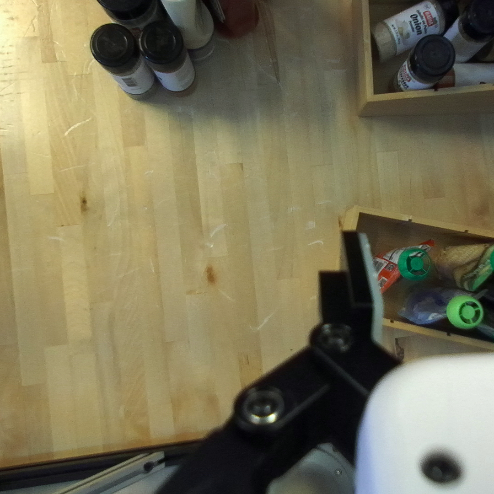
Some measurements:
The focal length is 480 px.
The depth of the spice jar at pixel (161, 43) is 48.1 cm.
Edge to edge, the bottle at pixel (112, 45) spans 3.8 cm.
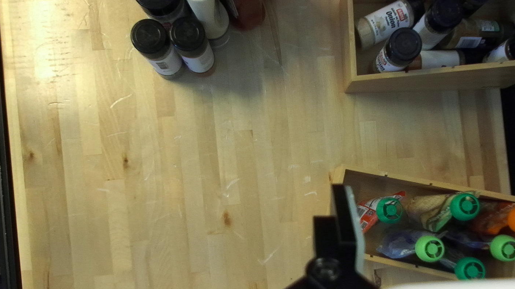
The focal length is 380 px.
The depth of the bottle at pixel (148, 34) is 47.9 cm.
